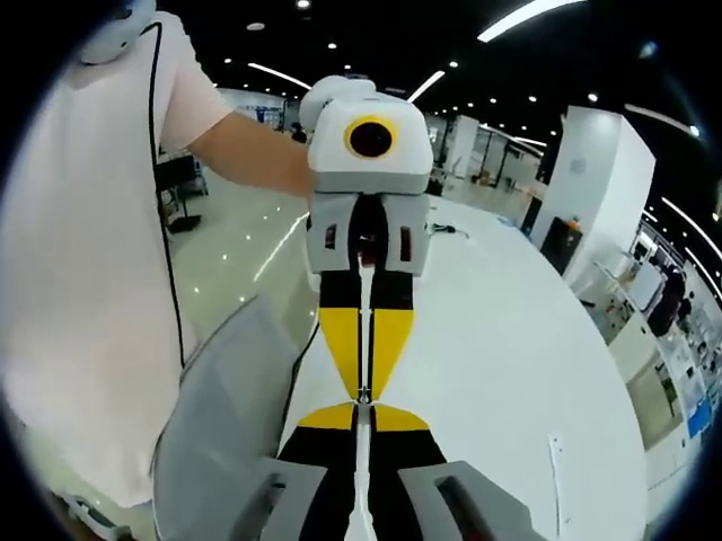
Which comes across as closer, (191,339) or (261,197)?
(191,339)

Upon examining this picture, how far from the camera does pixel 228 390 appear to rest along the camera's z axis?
0.295 metres

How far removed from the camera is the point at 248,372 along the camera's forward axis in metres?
0.342

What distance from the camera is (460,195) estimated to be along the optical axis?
4.826 meters

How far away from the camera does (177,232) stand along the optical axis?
2.514 m

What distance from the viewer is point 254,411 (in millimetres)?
325

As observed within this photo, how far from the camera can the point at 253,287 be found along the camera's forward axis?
2.007 meters

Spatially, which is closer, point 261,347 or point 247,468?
point 247,468

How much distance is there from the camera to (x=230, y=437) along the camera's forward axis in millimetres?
261

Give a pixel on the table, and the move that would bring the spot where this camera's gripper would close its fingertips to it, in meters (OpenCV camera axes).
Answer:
[508,338], offset (0.408, 0.085, 0.456)

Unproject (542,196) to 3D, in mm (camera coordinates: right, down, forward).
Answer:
(2551, -1328, 2477)

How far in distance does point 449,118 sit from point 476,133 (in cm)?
81.8

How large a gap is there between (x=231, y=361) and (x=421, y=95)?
7.081 m

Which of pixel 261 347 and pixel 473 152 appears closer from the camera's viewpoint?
pixel 261 347

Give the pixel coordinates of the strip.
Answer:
(555, 460)

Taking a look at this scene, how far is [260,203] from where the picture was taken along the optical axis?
3.474 meters

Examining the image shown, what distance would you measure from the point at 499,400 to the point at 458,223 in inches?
40.80

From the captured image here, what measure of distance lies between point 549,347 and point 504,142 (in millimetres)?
6451

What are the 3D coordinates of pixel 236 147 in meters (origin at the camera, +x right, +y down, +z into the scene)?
(-0.173, -0.197, 0.251)
